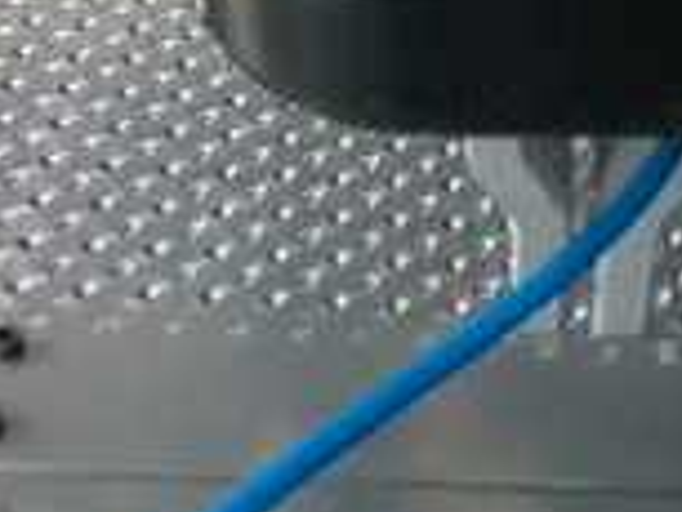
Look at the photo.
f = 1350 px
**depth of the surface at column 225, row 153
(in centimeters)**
49.0

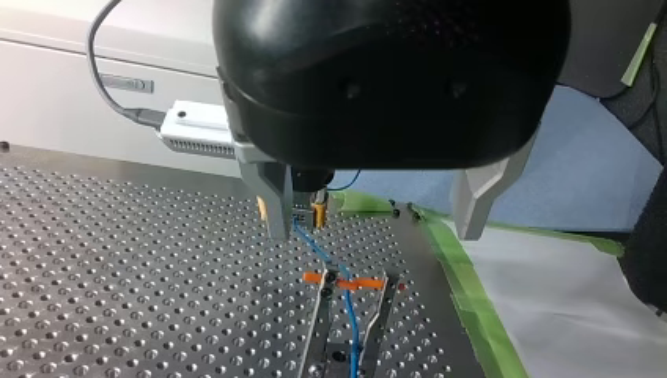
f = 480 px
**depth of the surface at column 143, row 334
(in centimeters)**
35.9

